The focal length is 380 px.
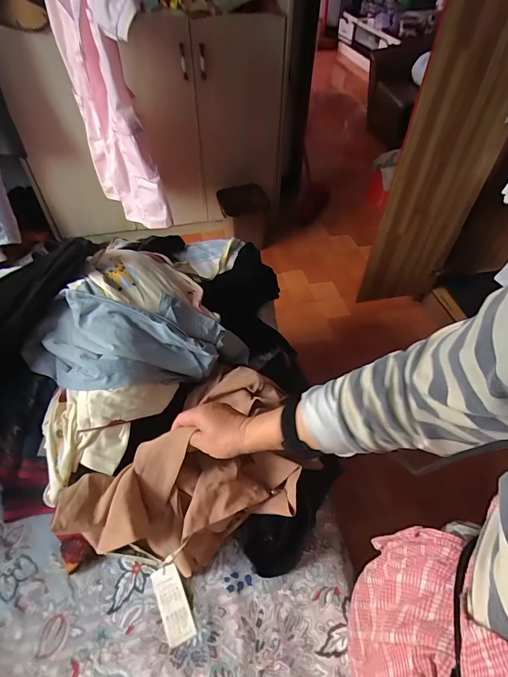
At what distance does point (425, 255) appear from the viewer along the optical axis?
4.712ft

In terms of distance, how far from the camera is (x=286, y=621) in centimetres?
55.4

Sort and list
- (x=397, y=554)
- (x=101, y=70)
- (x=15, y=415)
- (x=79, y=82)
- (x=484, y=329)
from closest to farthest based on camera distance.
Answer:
(x=484, y=329) < (x=397, y=554) < (x=15, y=415) < (x=101, y=70) < (x=79, y=82)

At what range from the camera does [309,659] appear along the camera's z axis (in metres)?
0.53

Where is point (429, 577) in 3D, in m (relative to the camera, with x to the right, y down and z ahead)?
(0.151, 0.205, 0.324)

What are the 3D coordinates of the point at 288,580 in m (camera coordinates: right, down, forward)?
(0.053, 0.376, 0.587)

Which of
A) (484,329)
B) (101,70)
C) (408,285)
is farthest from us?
(408,285)

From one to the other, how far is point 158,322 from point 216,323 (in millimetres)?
110

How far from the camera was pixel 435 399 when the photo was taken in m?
0.30

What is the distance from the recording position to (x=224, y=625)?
0.55 metres

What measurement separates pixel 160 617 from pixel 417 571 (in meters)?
0.41

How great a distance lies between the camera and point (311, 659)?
0.53 meters

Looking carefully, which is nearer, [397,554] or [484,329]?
[484,329]

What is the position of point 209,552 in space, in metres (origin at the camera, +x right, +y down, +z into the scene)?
(-0.069, 0.335, 0.592)

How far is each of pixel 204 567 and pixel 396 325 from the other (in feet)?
4.43

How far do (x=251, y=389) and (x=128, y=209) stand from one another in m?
1.07

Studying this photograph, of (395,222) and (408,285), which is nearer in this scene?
(395,222)

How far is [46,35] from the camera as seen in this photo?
4.176ft

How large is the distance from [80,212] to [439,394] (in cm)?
192.9

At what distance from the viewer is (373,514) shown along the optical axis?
3.708 ft

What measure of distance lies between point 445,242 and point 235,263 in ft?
2.82

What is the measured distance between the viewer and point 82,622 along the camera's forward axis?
1.784 feet

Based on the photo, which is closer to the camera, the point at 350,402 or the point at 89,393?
the point at 350,402
